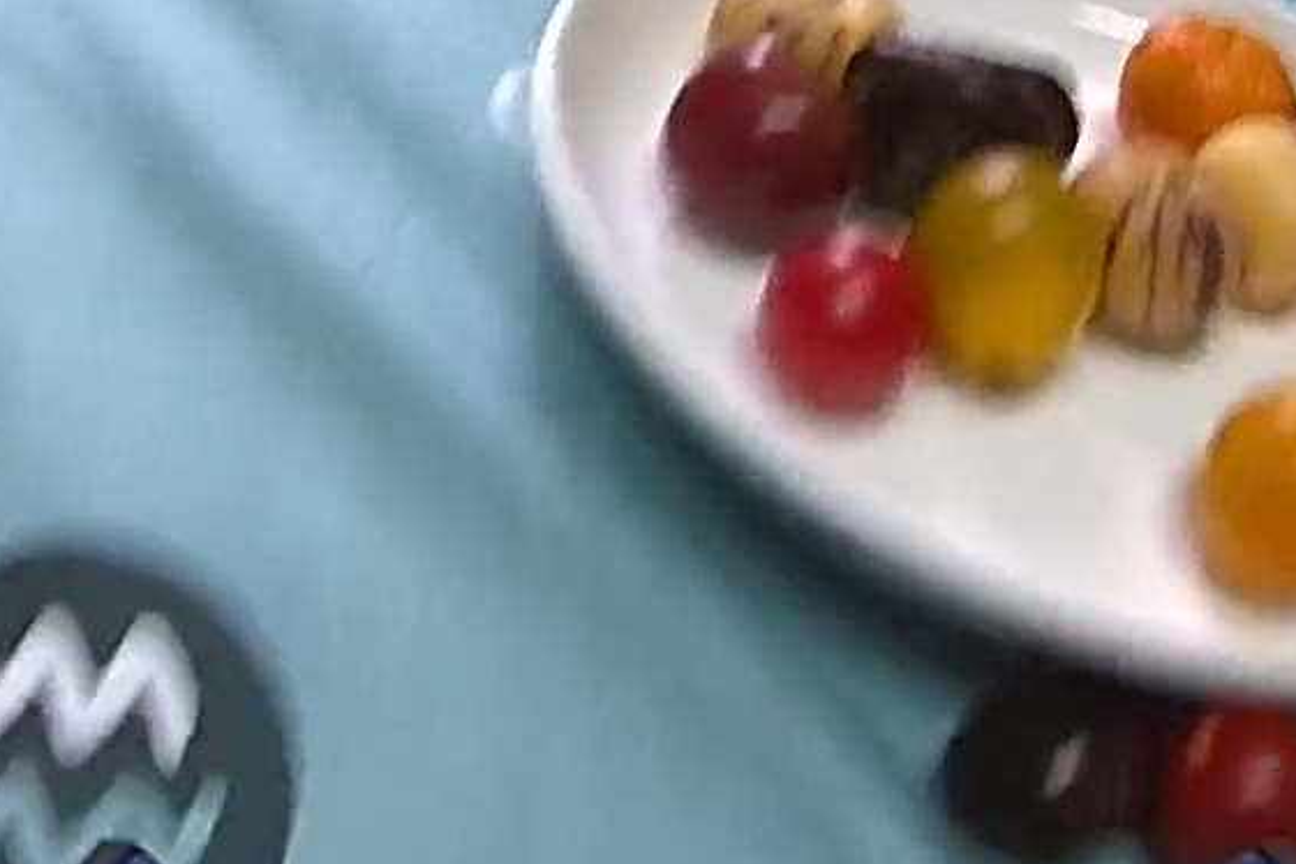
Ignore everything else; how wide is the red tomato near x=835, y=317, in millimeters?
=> 29 millimeters
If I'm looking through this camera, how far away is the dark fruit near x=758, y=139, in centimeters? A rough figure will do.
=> 26 centimeters
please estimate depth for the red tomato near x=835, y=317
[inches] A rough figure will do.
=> 10 inches
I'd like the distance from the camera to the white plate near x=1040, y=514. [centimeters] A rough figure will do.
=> 25 centimeters
